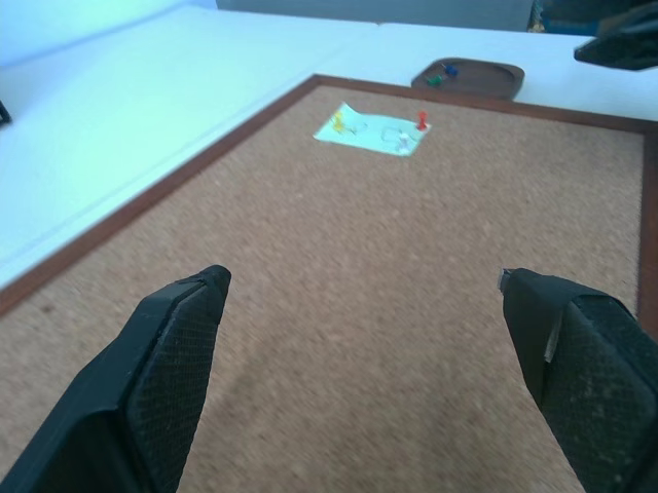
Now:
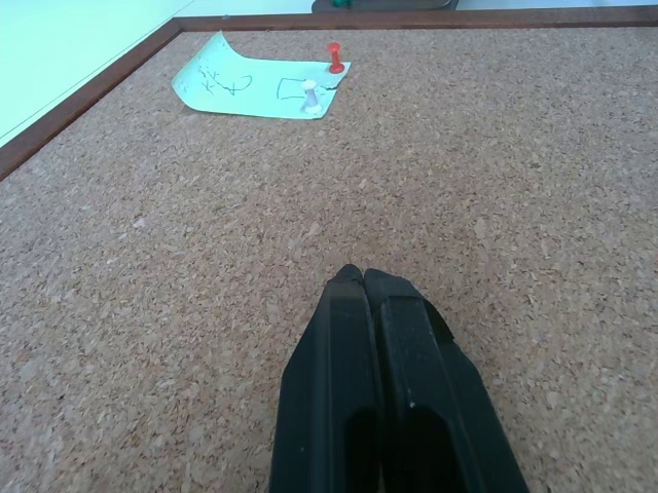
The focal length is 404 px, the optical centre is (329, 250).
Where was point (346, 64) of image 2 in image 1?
[429, 125]
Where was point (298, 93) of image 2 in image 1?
[395, 139]
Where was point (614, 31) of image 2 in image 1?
[609, 132]
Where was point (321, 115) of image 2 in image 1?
[408, 154]
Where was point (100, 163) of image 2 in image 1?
[273, 161]
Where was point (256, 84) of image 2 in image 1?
[369, 129]
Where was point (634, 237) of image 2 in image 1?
[568, 244]
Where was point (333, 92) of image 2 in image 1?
[417, 142]
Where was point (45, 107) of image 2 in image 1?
[225, 120]
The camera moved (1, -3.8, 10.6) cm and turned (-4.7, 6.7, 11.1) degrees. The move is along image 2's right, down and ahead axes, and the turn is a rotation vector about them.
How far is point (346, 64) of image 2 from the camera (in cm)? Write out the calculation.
In image 1: (429, 125)
Lens distortion: small
Without the rotation = (429, 125) rotated by (4.7, -6.7, -11.1) degrees = (353, 78)
Parallax in y = 78 - 64 = 14 px
Pixels from centre = 78 - 250 = -172 px
Depth = (focal length * move down - pixels from centre * move ahead) / parallax = (404 * (-3.8) - (-172) * 10.6) / 14 = (-1535.2 - (-1823.2)) / 14 = 288 / 14 = 20.6 cm
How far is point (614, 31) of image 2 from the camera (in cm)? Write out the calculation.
In image 1: (609, 132)
Lens distortion: too large to triangulate
Estimated depth ≈ 18.4 cm
